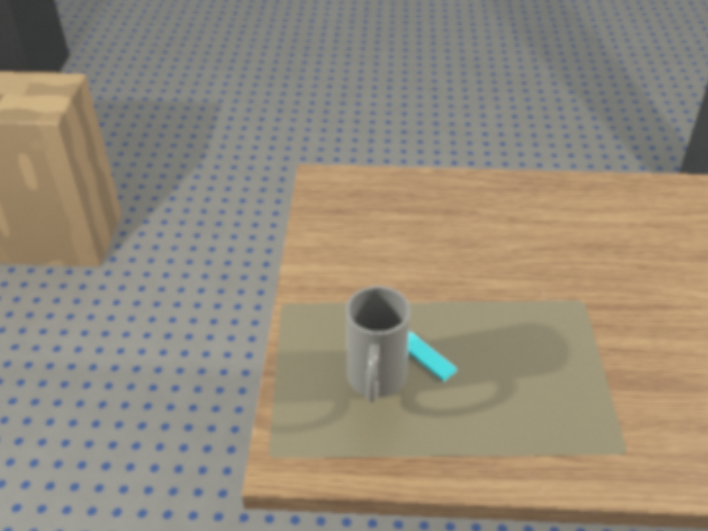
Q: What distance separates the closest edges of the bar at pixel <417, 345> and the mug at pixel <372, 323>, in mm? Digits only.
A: 13
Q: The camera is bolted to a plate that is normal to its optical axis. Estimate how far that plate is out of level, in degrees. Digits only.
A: 45
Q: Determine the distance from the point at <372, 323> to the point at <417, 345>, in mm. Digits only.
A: 67
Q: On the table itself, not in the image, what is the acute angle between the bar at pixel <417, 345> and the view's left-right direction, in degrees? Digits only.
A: 48
